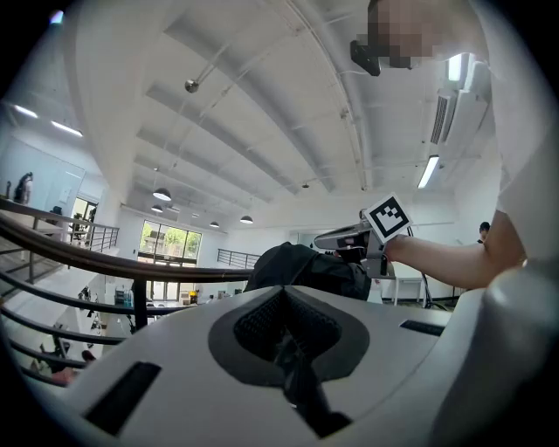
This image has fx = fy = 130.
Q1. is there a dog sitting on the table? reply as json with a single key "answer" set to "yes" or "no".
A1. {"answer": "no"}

Q2. How far back from the lens is the surface at <305, 256>? Answer in a sentence.
A2. Along the camera's viewing axis, the surface at <305, 256> is 0.33 m out.

Q3. Does the surface at <329, 195> lie beyond 3 m of the camera? Return a boolean.
A3. True

Q4. Which one is closer up, the clothing at <297, 267> or the surface at <243, 248>? Answer in a sentence.
A4. Weighing the clothing at <297, 267> against the surface at <243, 248> for camera distance, the nearer is the clothing at <297, 267>.

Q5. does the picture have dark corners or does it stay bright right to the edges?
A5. the corners are dark, like a wide fisheye lens was used.

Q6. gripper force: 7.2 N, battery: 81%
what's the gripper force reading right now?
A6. the gripper force is 7.2 N.

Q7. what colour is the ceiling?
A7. the ceiling is white.

Q8. distance camera the surface at <356, 185>
Tell me briefly.
A8. The surface at <356, 185> sits 3.88 m from the camera.

